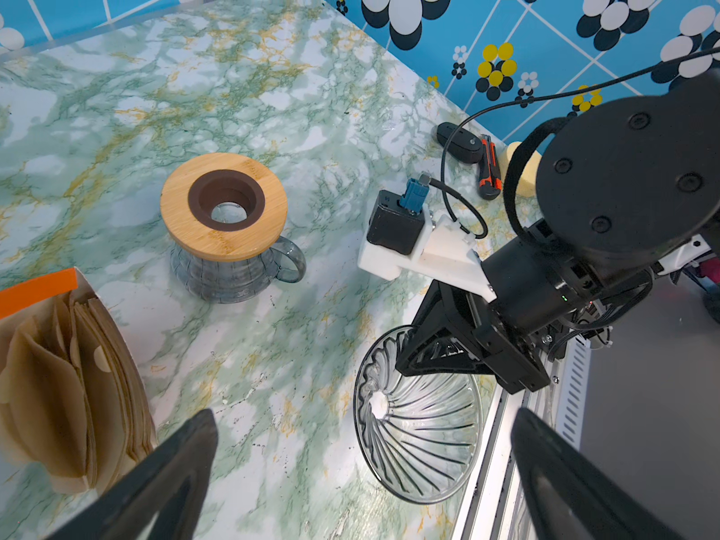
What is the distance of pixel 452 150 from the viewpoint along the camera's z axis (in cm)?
54.7

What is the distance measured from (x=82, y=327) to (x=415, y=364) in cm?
24.2

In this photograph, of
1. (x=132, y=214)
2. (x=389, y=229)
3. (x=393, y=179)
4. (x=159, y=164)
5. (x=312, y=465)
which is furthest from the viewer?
(x=393, y=179)

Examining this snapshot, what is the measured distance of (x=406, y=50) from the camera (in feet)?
2.15

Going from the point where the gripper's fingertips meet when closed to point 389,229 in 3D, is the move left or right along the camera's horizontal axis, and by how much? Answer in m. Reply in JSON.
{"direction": "right", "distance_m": 0.019}

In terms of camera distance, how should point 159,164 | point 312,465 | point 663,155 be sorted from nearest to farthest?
point 663,155, point 312,465, point 159,164

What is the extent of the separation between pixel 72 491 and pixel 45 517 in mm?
33

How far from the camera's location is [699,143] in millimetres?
98

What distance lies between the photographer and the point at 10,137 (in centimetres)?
32.2

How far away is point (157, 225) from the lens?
337 mm

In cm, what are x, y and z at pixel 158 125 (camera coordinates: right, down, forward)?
(-26.2, -17.7, 38.4)

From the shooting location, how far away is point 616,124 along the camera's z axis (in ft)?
0.37

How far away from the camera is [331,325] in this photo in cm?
35.7

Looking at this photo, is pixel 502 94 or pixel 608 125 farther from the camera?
pixel 502 94

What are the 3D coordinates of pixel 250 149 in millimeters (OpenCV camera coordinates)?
(-153, -160, 416)

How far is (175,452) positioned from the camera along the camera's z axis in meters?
0.08

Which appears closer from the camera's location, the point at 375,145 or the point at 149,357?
the point at 149,357

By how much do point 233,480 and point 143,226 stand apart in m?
0.26

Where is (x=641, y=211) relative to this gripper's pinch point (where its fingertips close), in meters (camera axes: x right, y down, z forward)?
(0.100, -0.064, 0.009)

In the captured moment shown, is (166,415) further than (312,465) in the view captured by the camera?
No

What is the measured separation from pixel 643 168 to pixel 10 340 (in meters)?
0.31

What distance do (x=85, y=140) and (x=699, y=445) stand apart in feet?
2.99

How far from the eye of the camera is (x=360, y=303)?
38.0cm

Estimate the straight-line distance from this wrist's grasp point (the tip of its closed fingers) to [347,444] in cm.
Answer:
24.9

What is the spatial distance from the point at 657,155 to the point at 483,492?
1.154 ft

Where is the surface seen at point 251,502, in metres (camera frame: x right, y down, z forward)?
(-0.094, 0.187, 0.275)

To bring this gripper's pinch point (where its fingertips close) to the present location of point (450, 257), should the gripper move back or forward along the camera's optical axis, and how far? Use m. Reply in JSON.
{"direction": "forward", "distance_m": 0.108}
